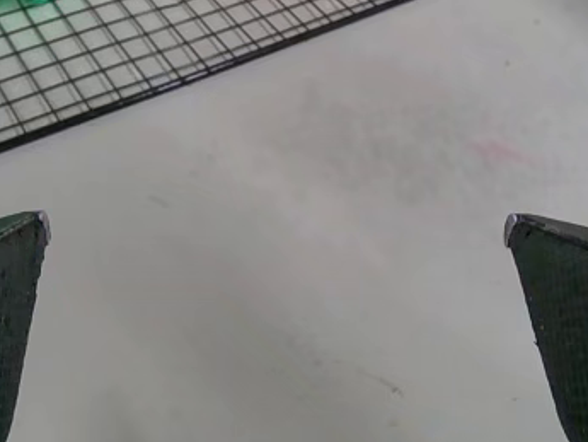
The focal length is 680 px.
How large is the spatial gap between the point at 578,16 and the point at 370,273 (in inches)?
6.99

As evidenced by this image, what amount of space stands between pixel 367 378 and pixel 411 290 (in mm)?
34

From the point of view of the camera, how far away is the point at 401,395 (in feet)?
0.63

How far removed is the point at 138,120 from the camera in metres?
0.23

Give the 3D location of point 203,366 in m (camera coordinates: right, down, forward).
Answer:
(-0.025, 0.040, 0.188)

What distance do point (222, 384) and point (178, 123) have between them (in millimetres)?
97

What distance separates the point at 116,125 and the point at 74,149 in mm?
18

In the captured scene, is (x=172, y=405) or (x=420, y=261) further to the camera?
(x=420, y=261)

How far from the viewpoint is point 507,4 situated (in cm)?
30.7

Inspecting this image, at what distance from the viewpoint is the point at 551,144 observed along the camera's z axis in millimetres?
262

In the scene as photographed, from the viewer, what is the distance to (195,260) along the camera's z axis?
0.21m

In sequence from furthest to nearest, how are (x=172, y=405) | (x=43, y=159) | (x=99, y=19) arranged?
(x=99, y=19)
(x=43, y=159)
(x=172, y=405)

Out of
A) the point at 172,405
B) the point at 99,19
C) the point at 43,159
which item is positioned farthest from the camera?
the point at 99,19

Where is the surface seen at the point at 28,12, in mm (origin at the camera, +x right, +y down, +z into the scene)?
(-108, -85, 260)

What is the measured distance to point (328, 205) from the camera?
0.748 feet

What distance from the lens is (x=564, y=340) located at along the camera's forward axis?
92 millimetres

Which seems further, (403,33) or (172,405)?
(403,33)

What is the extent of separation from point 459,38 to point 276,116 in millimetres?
95

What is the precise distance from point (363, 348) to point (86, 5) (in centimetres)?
17.8

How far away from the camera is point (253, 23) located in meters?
0.28

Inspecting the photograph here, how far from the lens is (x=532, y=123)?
0.27 m

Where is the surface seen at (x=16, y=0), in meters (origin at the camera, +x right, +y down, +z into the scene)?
(-0.115, -0.091, 0.262)
